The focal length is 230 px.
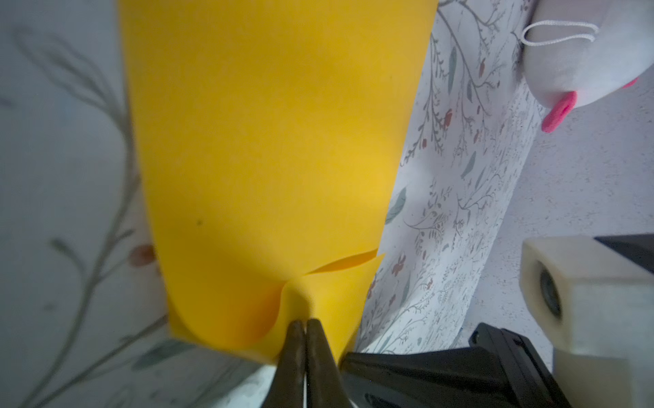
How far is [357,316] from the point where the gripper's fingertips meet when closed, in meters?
0.049

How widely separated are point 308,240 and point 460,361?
0.359 feet

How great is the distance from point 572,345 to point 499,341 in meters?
0.068

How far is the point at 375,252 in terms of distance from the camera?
126mm

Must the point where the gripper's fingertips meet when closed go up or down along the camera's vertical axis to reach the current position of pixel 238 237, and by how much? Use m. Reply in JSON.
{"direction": "up", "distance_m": 0.042}

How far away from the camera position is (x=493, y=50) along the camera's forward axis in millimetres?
163

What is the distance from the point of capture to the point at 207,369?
0.234 feet

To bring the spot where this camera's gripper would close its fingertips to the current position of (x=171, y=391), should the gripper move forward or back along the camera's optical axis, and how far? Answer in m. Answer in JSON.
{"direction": "back", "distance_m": 0.029}

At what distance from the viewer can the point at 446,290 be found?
1.016ft

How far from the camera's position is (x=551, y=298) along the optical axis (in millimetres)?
88

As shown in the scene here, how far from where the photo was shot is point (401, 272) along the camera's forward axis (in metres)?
0.166

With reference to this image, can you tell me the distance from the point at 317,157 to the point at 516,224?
0.710 metres

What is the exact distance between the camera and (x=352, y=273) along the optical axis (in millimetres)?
114

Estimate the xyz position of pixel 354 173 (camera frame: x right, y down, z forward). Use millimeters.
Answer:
(18, -11, 92)

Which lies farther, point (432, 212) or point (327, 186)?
point (432, 212)

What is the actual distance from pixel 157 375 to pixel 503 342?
0.563ft

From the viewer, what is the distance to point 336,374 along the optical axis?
65mm

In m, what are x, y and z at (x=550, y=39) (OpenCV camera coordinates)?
(0.192, -0.120, 0.180)

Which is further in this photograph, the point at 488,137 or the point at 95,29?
the point at 488,137

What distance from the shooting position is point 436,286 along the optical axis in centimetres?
25.7

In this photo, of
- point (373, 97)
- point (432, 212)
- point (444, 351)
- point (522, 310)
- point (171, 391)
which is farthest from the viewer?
point (522, 310)

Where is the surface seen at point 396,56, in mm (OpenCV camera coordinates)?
(35, -54, 90)

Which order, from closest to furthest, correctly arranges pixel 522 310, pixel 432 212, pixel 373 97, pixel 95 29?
pixel 95 29 < pixel 373 97 < pixel 432 212 < pixel 522 310

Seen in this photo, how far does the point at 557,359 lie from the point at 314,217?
141mm

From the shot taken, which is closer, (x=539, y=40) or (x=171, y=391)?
(x=171, y=391)

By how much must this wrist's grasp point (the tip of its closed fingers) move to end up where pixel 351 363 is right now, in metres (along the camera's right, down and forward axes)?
(0.025, 0.034, 0.034)

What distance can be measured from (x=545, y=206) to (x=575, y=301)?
655mm
